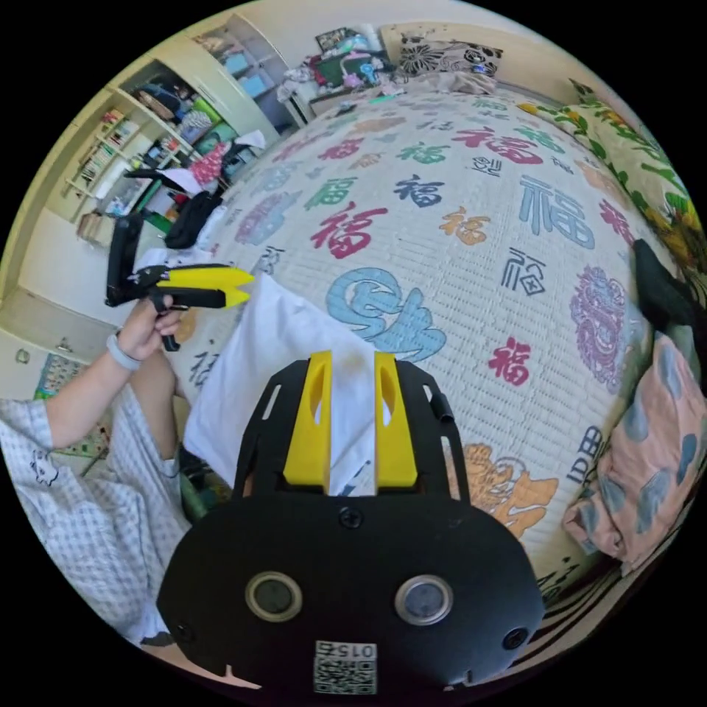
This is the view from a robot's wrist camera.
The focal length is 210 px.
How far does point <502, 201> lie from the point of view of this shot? 7.5 inches.
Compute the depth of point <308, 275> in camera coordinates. 10.3 inches.
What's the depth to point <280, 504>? 1.8 inches.
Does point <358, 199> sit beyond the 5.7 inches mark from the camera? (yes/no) Yes.
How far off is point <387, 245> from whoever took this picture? 9.1 inches.
